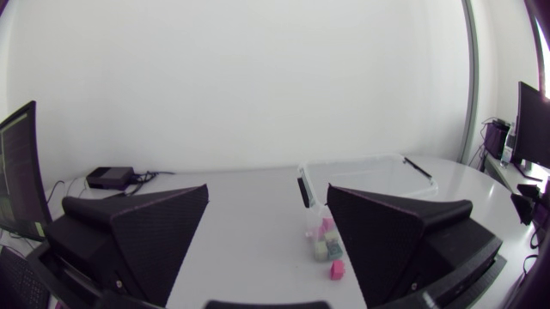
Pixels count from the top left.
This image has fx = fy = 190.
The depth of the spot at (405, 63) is 70.6 cm.
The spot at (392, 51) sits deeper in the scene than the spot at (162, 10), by 12.4 cm.
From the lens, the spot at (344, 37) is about 65.9 cm away.
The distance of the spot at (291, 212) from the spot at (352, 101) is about 51.5 cm.
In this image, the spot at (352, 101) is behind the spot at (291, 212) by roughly 21.7 cm.
